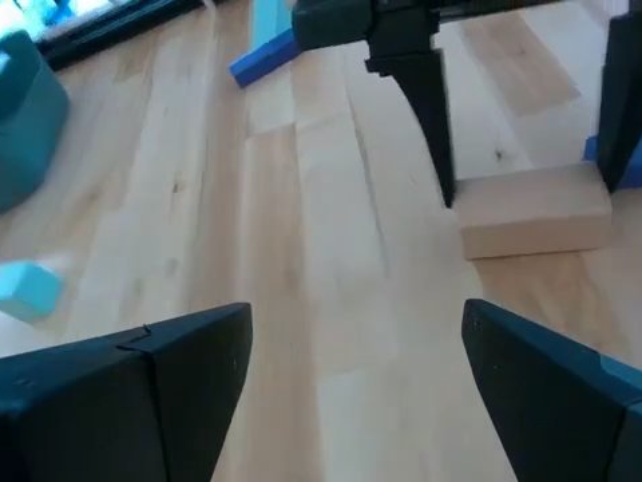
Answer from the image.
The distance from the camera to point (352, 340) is 21.5 centimetres.
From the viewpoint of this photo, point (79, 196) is 37.9 centimetres away.
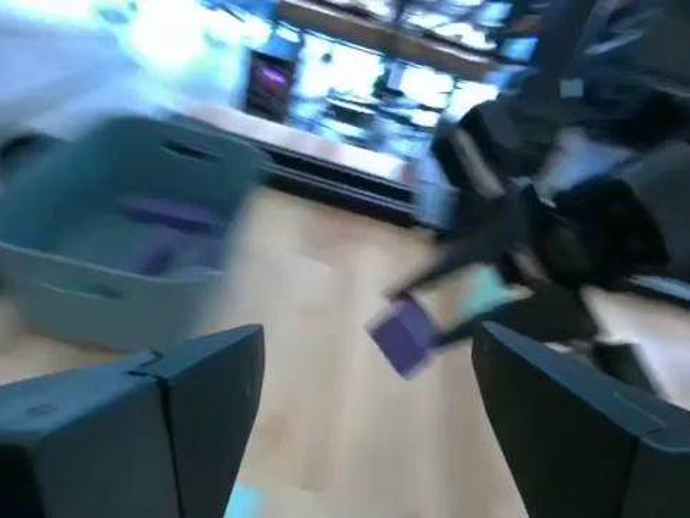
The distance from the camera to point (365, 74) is 302.3 centimetres.
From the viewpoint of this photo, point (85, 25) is 335.4 centimetres away.
